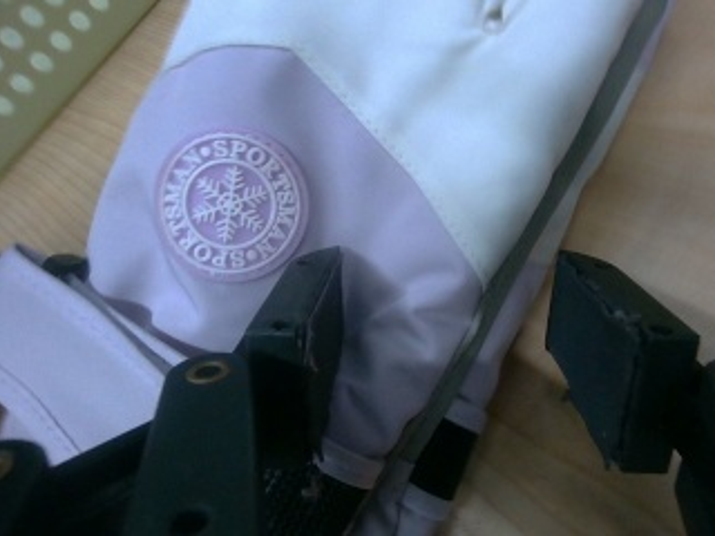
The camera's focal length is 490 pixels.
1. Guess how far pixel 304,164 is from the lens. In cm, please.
about 9.8 centimetres
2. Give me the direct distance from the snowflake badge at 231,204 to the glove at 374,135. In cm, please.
about 3.1 centimetres
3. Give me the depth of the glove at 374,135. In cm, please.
about 9.6 centimetres
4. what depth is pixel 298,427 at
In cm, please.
about 7.6 centimetres
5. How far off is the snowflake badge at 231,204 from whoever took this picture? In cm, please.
about 9.8 centimetres
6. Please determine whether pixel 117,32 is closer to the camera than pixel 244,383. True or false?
false
